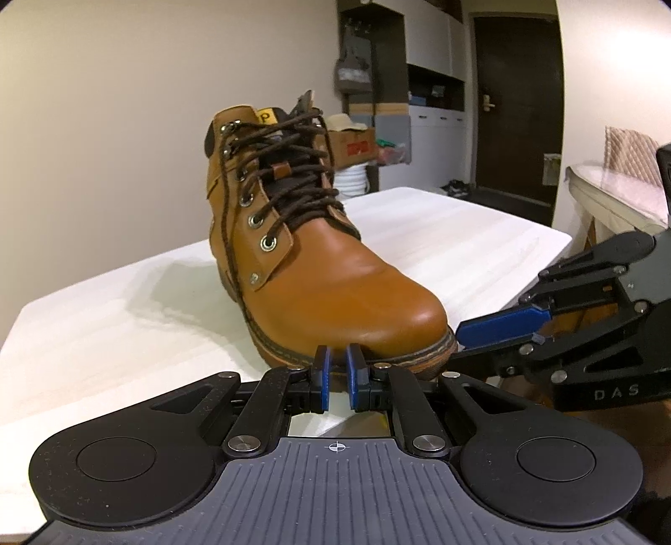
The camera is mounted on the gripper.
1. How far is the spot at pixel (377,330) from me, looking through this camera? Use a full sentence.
From the lens, the spot at pixel (377,330) is about 0.18 m away.
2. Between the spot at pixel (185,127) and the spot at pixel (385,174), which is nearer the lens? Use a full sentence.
Between the spot at pixel (185,127) and the spot at pixel (385,174), the nearer to the camera turns out to be the spot at pixel (185,127).
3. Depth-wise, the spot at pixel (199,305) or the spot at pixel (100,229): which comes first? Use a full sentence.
Between the spot at pixel (199,305) and the spot at pixel (100,229), the one more in the foreground is the spot at pixel (199,305).
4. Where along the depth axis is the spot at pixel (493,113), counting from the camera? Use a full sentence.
From the viewpoint of this photo, the spot at pixel (493,113) is 2.79 m away.
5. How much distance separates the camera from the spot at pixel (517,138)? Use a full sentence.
The picture puts the spot at pixel (517,138) at a depth of 2.72 m.
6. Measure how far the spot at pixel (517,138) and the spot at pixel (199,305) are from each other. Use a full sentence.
The estimated distance from the spot at pixel (199,305) to the spot at pixel (517,138) is 3.54 m.
